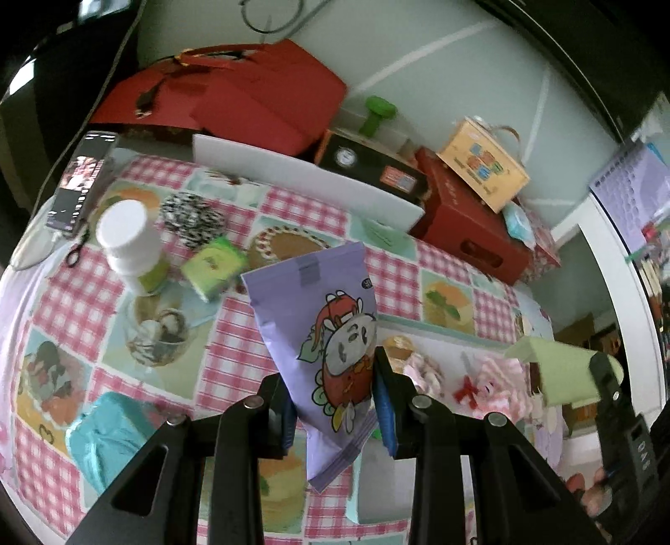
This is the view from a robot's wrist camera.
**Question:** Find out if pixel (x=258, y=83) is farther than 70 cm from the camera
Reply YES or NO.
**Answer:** NO.

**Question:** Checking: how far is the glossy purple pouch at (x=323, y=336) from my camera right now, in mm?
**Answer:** About 81 mm.

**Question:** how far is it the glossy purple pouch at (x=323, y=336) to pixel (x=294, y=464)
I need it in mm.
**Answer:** Roughly 198 mm in a straight line.

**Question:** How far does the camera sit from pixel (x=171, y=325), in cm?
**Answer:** Its depth is about 22.5 cm.

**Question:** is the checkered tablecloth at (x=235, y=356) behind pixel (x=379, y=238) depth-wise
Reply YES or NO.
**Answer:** NO.

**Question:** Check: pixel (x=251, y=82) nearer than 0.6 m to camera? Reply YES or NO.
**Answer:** YES.

